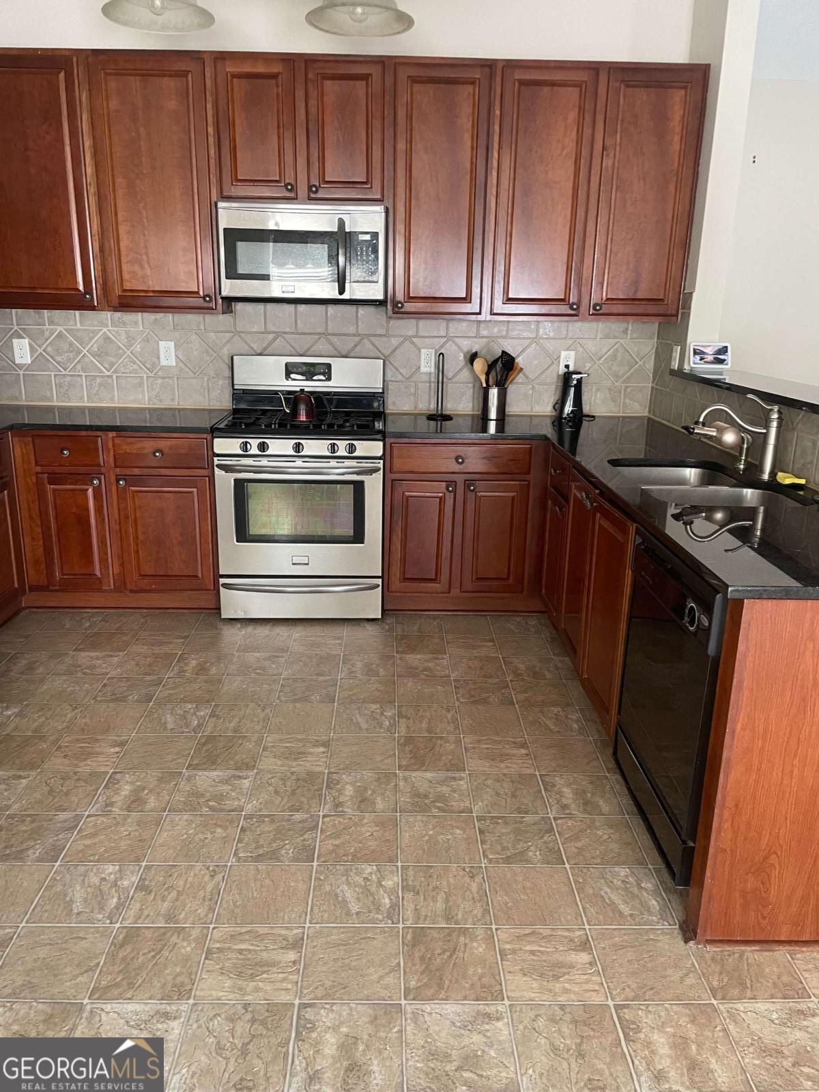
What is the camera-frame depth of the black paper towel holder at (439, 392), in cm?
404.5
